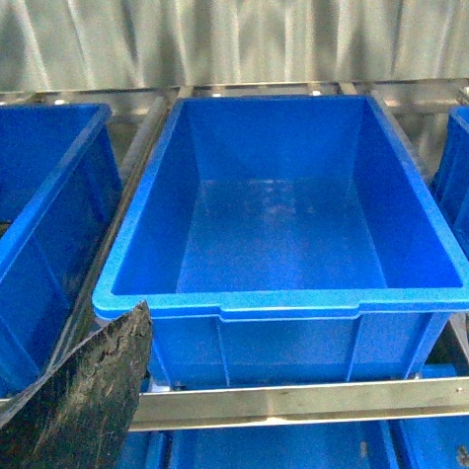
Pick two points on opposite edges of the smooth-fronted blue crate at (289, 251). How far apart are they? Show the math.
Actual span ≈ 35.0 cm
Edge pixels: (113, 247), (450, 232)
Span in pixels = sqrt((450 - 113)^2 + (247 - 232)^2) = 337 px
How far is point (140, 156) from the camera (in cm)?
92.0
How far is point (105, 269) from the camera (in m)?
0.37
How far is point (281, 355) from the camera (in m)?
0.41
